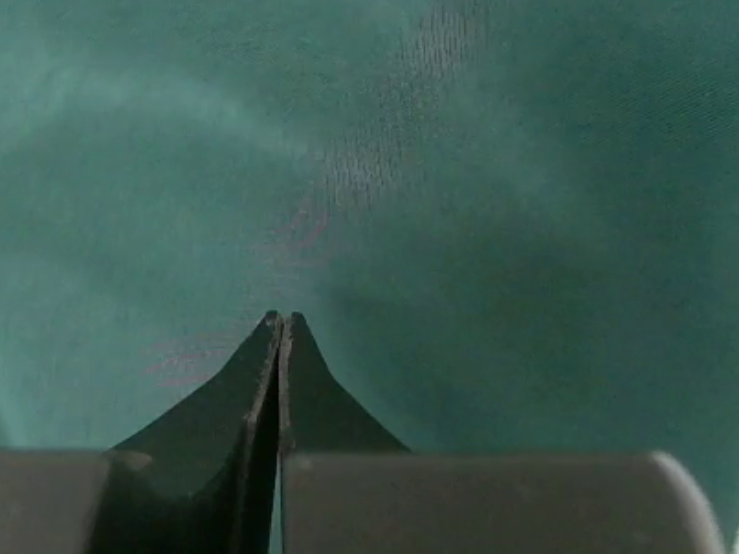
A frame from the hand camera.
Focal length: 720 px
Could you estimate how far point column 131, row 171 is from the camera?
about 18.9 cm

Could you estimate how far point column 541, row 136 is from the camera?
about 15.3 cm

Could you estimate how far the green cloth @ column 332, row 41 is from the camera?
about 15.9 cm

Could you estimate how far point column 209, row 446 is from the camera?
about 8.0 cm

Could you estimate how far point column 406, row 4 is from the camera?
about 15.1 cm

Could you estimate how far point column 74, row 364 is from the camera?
about 22.5 cm

